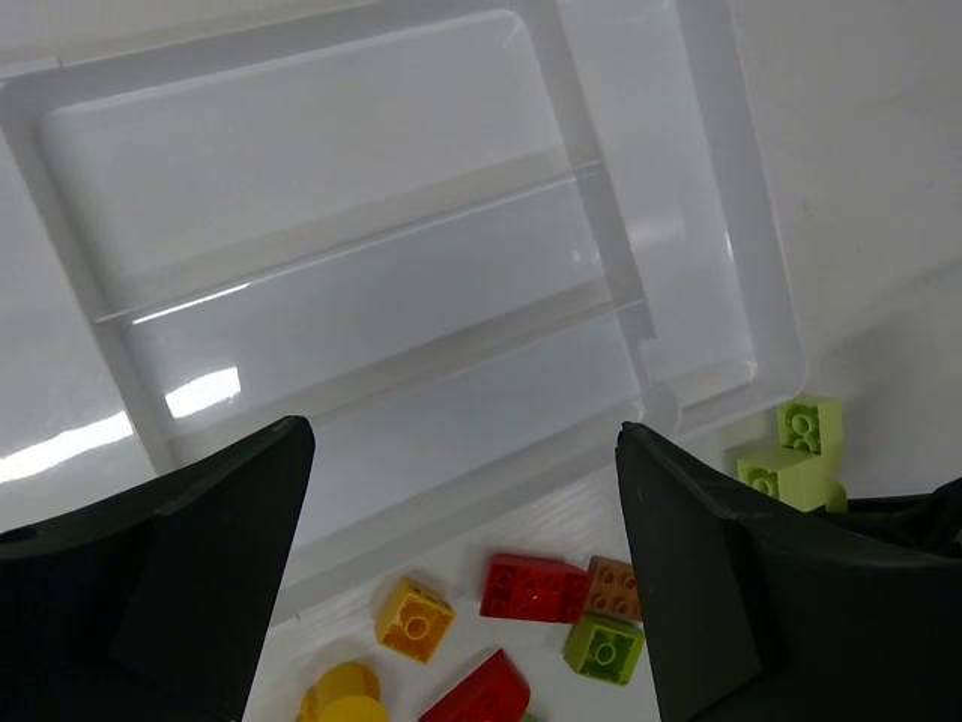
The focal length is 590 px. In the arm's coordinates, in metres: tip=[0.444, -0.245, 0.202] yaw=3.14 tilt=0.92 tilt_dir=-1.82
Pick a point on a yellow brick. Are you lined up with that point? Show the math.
Yellow brick: pixel (415, 617)
Going straight down, the gripper lands at: (368, 396)
Offset right in the image: about 0.024 m
Offset up in the image: about -0.119 m
Image right, in the arm's axes = (cos(yaw), sin(yaw)) = (cos(3.14), sin(3.14)) = (-1.000, 0.002)
Image up, in the arm's axes = (-sin(yaw), cos(yaw)) = (-0.002, -1.000)
Move = offset right * image right + offset up * image up = 0.024 * (-1.000, 0.002) + (-0.119) * (-0.002, -1.000) = (-0.024, 0.119) m
Goal = tip + move = (0.444, -0.245) + (-0.024, 0.119) = (0.420, -0.126) m
Distance to move = sqrt((-0.024)^2 + 0.119^2) = 0.121 m
Lined up (within 0.02 m)? 0.121 >= 0.02, so no
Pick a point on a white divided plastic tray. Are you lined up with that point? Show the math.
White divided plastic tray: pixel (466, 233)
Going straight down, the gripper lands at: (368, 396)
Offset right in the image: about 0.054 m
Offset up in the image: about 0.091 m
Image right, in the arm's axes = (cos(yaw), sin(yaw)) = (cos(3.14), sin(3.14)) = (-1.000, 0.002)
Image up, in the arm's axes = (-sin(yaw), cos(yaw)) = (-0.002, -1.000)
Move = offset right * image right + offset up * image up = 0.054 * (-1.000, 0.002) + 0.091 * (-0.002, -1.000) = (-0.054, -0.091) m
Goal = tip + move = (0.444, -0.245) + (-0.054, -0.091) = (0.390, -0.336) m
Distance to move = sqrt((-0.054)^2 + (-0.091)^2) = 0.106 m
Lined up (within 0.02 m)? 0.106 >= 0.02, so no
